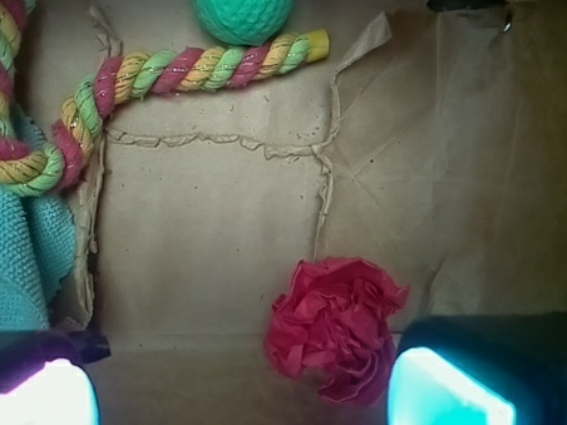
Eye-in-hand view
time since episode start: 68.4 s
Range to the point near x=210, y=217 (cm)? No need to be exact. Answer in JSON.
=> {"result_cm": 20}
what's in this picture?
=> a view down onto torn brown cardboard or paper with a twisted multicolored rope, a textured green ball, a crumpled pinkish-red paper-like wad and a bluish cloth, with two glowing gripper fingertips at the bottom.
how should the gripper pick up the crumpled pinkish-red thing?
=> close gently around its sides and lift slowly, since it looks light and easy to squash.
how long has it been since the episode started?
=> it's been 68.4 seconds since the episode started.
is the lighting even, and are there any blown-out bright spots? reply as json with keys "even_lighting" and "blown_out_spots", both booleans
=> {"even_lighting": false, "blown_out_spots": true}
